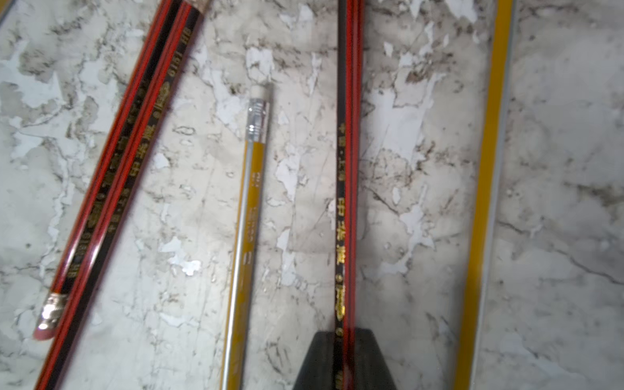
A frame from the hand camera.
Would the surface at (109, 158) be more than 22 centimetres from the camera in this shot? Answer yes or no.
No
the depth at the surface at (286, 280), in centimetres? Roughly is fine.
10 centimetres
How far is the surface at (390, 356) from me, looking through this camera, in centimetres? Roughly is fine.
10 centimetres
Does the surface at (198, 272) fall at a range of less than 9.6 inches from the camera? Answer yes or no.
Yes
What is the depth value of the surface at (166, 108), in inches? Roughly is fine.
4 inches
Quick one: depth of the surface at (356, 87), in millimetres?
92 millimetres
